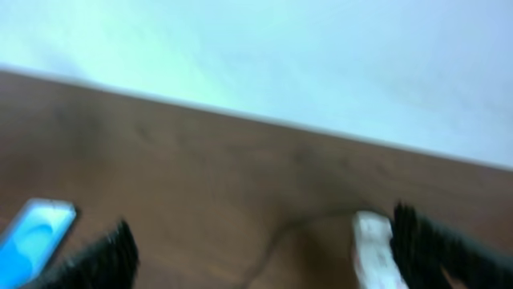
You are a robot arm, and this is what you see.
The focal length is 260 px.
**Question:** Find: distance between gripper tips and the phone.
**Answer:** roughly 42.6 cm

